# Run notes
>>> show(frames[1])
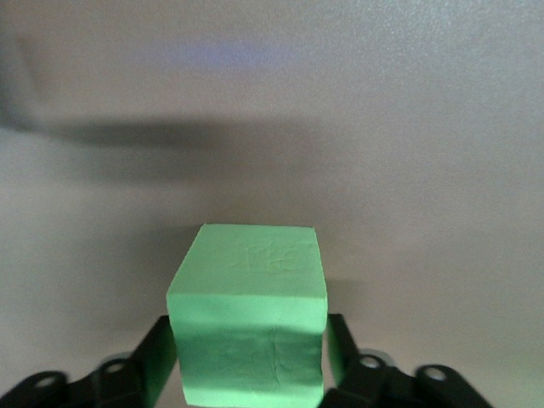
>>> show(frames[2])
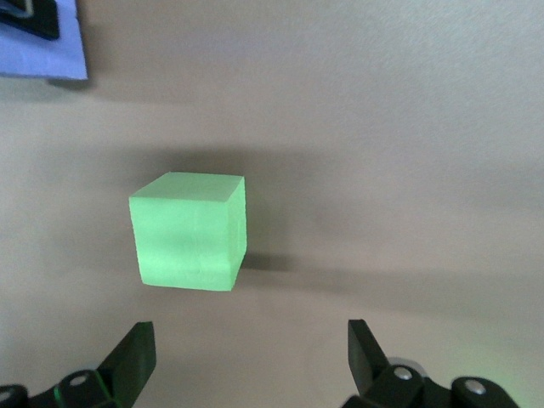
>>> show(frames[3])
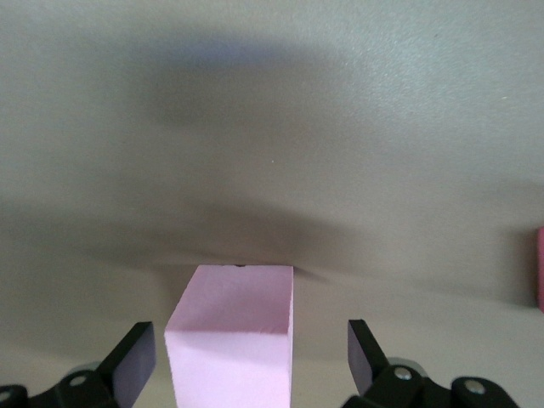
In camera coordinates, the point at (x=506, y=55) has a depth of 15cm.
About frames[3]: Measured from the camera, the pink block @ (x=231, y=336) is 15cm away.
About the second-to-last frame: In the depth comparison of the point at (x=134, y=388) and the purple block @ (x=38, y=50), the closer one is the point at (x=134, y=388).
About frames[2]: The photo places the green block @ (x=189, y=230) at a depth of 19cm.
